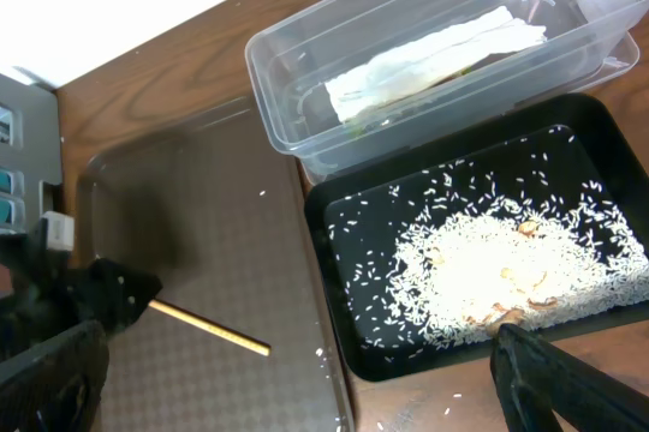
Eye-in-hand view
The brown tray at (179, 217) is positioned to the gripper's left.
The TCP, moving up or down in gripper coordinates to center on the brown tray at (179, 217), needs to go 0.128 metres down.
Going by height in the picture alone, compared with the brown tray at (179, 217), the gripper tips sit lower.
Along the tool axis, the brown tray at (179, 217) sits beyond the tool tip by 0.353 metres.
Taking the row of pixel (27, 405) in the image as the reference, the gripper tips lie above it.
